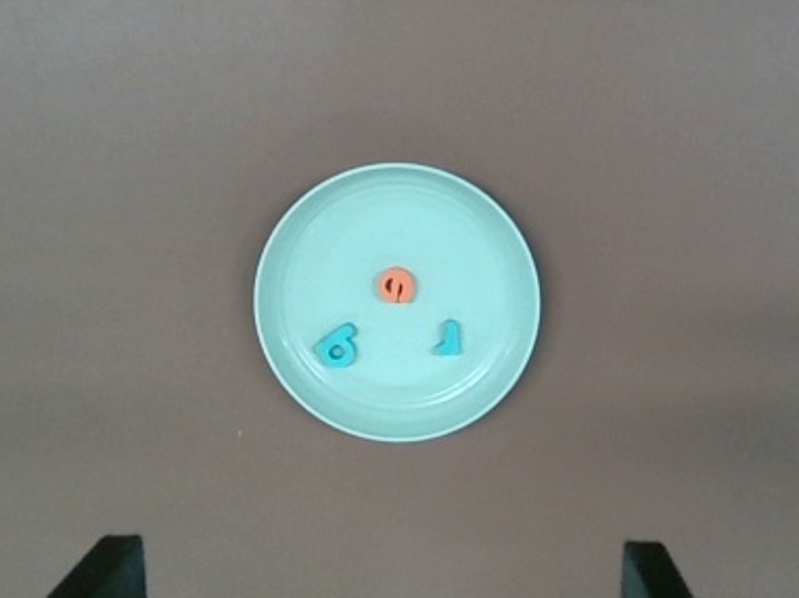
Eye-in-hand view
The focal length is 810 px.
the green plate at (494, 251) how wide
20.0 cm
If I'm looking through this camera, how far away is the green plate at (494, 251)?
57.2 cm
